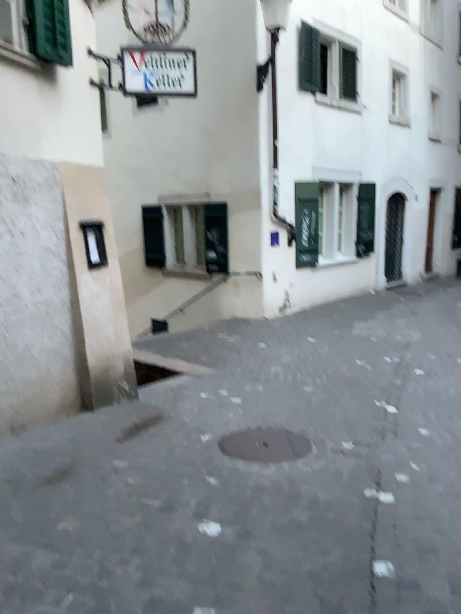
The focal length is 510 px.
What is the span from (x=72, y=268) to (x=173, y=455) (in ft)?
6.22

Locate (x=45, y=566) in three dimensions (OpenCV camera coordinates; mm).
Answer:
(-802, 1161, 2229)

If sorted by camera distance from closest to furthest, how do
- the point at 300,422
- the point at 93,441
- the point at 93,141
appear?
the point at 93,441, the point at 300,422, the point at 93,141

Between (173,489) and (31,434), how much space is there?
4.62 feet

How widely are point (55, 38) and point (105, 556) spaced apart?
3685 mm

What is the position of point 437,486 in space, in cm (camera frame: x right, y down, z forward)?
(130, 117, 321)

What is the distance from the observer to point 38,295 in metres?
4.04

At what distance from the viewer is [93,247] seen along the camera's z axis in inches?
189

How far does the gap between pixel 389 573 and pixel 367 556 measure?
5.6 inches

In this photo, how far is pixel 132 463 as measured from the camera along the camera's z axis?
11.3ft

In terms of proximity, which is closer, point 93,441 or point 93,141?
point 93,441

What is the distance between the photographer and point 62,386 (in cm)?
438

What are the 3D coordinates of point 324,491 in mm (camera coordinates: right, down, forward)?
(577, 1169, 3117)

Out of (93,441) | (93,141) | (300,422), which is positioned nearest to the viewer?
(93,441)

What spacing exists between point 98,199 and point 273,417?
2.65 meters

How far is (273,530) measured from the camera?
262 cm

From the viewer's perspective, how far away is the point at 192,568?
7.34 ft

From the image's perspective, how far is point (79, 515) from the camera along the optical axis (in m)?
2.69

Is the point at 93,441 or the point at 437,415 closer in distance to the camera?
the point at 93,441

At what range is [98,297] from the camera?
4840mm

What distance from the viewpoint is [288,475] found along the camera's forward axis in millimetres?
3346

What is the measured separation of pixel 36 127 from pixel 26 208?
66 centimetres
